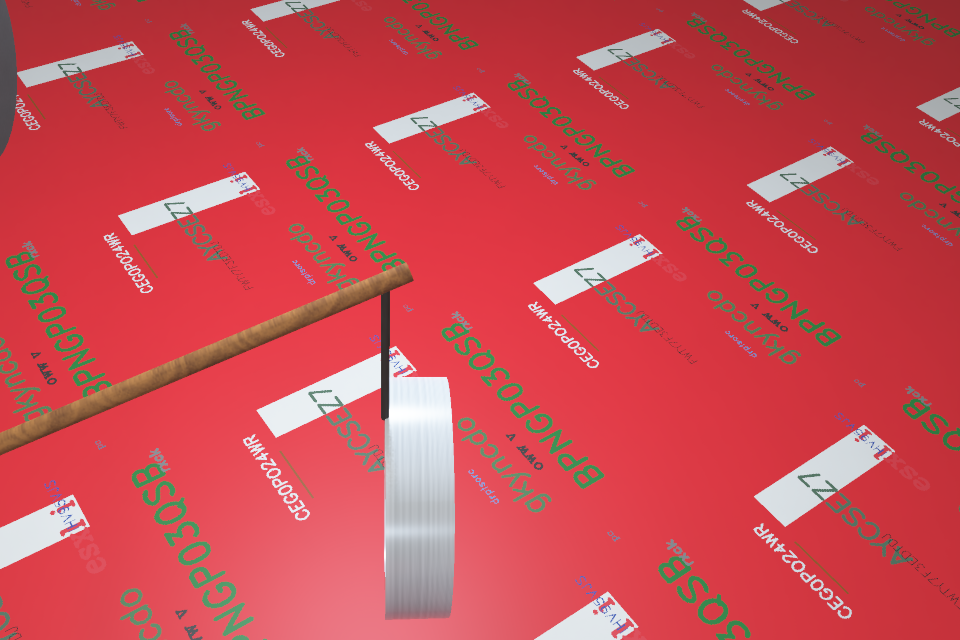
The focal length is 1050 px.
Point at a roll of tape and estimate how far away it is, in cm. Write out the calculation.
Position in the image: (419, 499)
Opposite edges: (419, 377), (419, 618)
Apparent size = 618 − 377 = 241 px
Physical size ≈ 8.8 cm
Depth = focal length × physical size ÷ apparent size = 1050 × 8.8 ÷ 241 = 38.3 cm
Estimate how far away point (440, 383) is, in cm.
39.8
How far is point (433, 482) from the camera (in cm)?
36.6
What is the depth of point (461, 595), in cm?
63.5
